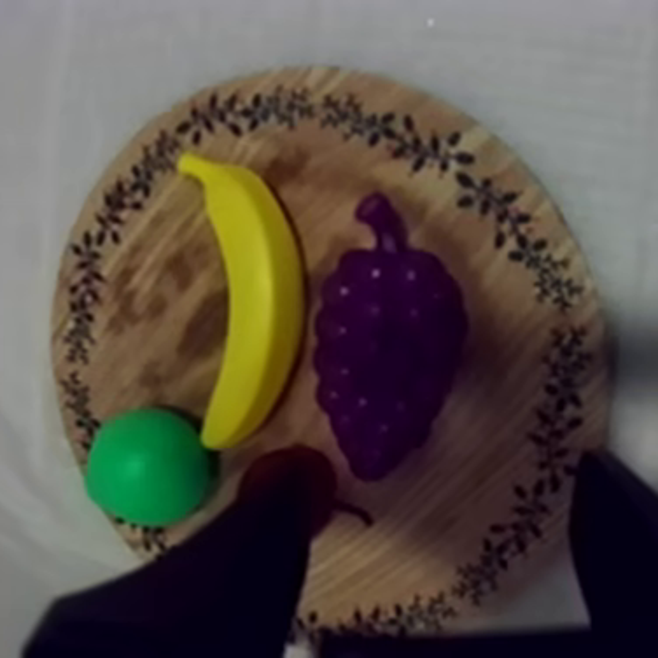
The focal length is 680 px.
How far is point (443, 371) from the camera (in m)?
0.30
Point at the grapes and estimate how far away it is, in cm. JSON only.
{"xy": [385, 359], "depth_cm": 29.2}
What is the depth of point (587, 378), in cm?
31.4
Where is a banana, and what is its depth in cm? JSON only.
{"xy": [256, 298], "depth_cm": 31.8}
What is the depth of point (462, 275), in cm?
32.5
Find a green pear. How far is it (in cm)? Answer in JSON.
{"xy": [151, 466], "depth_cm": 32.5}
